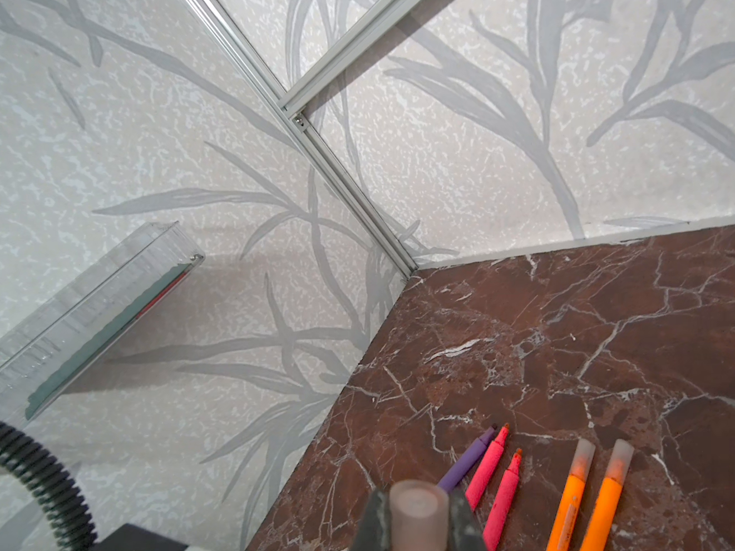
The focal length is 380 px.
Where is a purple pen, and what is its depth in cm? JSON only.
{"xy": [479, 446], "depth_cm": 42.8}
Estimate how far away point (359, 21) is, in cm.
48.6
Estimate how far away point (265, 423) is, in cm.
66.0
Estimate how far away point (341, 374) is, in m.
0.762
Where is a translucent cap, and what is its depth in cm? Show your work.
Pixel: (624, 450)
Opposite edges: (614, 479), (626, 441)
Size in pixels = sqrt((626 - 614)^2 + (479 - 441)^2) = 40 px
Physical size ≈ 3.3 cm
Depth = focal length * physical size / size in pixels = 380 * 3.3 / 40 = 31.4 cm
